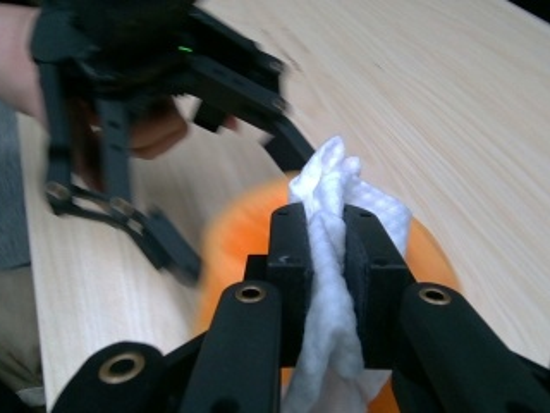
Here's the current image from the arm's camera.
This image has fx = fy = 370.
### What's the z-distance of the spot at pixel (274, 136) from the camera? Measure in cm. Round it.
18 cm or so.

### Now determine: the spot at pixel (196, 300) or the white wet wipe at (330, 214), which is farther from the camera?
I'd go with the spot at pixel (196, 300).

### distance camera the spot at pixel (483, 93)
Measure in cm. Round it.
Maybe 37 cm.

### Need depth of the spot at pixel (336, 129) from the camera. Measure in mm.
327 mm.

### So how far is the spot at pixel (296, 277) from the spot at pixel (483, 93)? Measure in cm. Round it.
Looks like 38 cm.

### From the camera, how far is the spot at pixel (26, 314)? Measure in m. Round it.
0.30 m from the camera.

